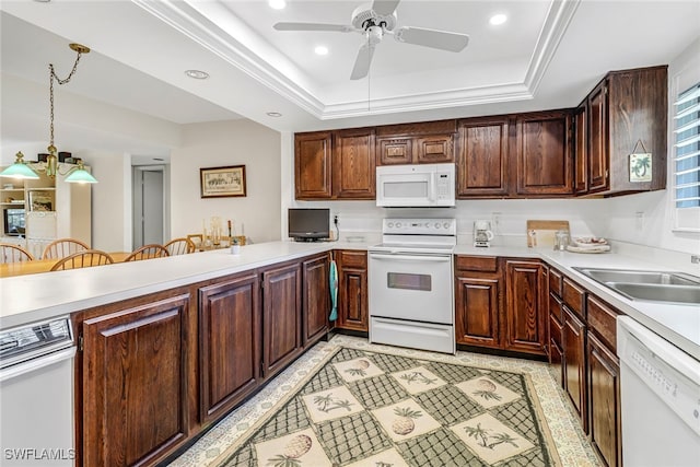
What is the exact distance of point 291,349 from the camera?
2709 millimetres

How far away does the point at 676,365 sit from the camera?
3.01 ft

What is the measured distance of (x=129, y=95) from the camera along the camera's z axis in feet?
12.3

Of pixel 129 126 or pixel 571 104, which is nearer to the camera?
pixel 571 104

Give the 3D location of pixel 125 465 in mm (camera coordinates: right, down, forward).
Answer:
(-939, 969, 1413)

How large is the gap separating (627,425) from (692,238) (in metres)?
1.26

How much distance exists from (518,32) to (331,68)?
1.48 m

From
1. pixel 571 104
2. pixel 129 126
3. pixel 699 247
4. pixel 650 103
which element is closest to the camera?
pixel 699 247

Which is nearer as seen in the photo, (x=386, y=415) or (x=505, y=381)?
(x=386, y=415)

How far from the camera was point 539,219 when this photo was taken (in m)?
3.35

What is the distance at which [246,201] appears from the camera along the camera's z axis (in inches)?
182

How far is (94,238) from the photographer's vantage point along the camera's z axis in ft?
19.1

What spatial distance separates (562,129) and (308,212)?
2561 mm

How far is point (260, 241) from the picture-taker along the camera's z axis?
4590 millimetres

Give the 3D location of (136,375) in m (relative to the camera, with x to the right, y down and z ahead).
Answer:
(-0.93, 0.62, 1.47)

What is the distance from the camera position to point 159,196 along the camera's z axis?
22.6ft

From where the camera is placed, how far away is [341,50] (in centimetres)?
265

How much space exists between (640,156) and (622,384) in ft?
5.21

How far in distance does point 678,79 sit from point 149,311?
3.17 meters

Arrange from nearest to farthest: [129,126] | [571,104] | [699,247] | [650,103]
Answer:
[699,247] → [650,103] → [571,104] → [129,126]

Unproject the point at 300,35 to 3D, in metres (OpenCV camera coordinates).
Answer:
(-0.36, -1.41, 2.42)

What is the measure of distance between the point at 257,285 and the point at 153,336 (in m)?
0.77

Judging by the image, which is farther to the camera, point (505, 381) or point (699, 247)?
point (505, 381)
